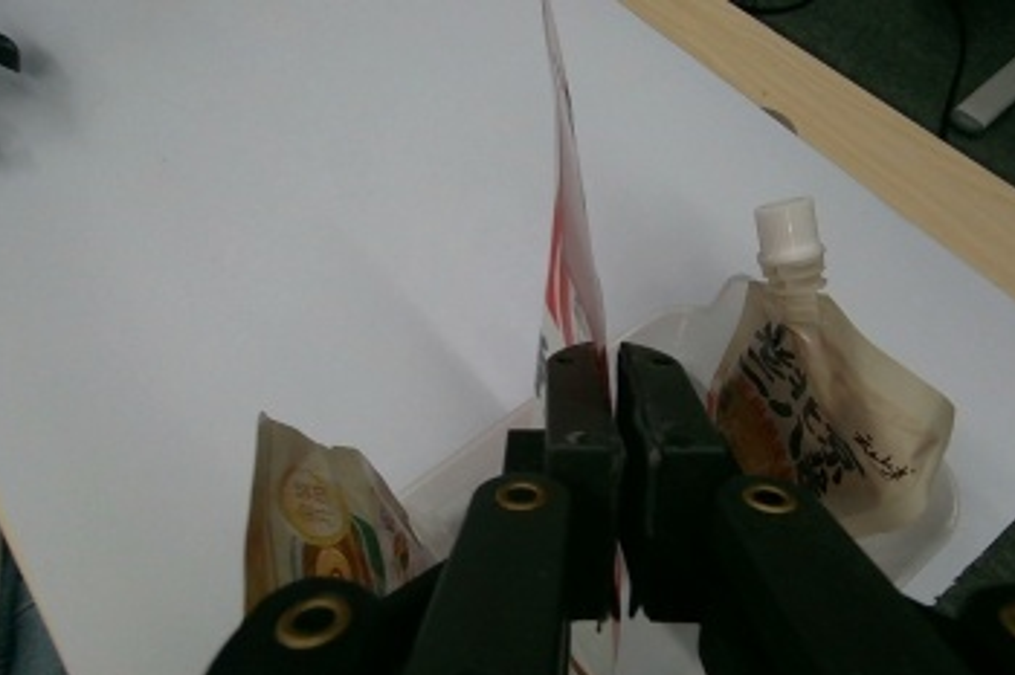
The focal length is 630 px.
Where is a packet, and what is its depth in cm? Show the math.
Position in the image: (833, 421)
Endpoints: (748, 293), (906, 522)
Span in the image = sqrt((906 - 748)^2 + (522 - 293)^2) = 278 px
Real span: about 9.0 cm
Depth = focal length * real span / span in the image = 630 * 9.0 / 278 = 20.4 cm
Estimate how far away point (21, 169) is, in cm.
43.5
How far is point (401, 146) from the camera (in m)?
0.426
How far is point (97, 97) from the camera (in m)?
0.460
